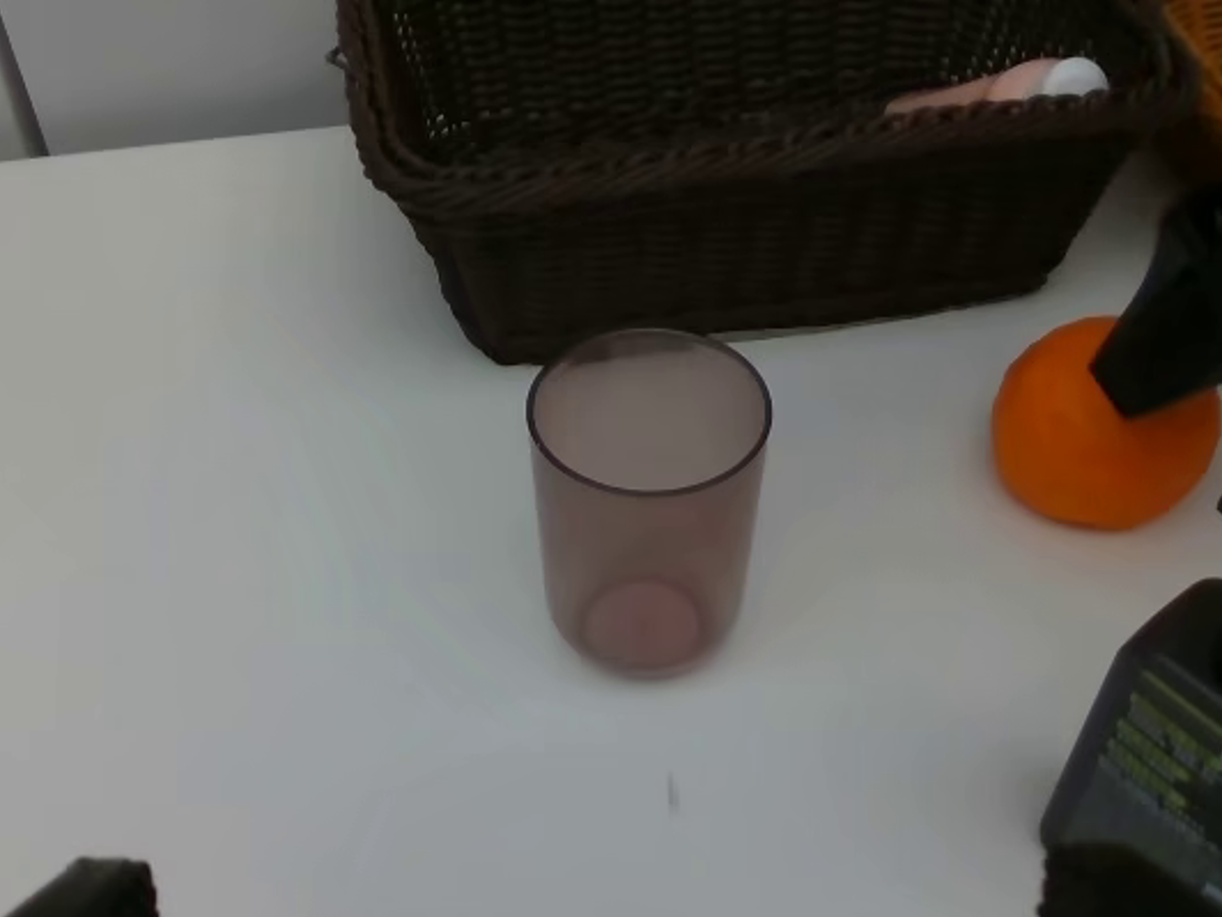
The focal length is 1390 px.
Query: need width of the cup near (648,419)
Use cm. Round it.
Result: About 6 centimetres.
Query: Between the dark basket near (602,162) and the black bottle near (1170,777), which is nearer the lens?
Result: The black bottle.
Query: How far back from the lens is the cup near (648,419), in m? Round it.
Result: About 0.43 metres.
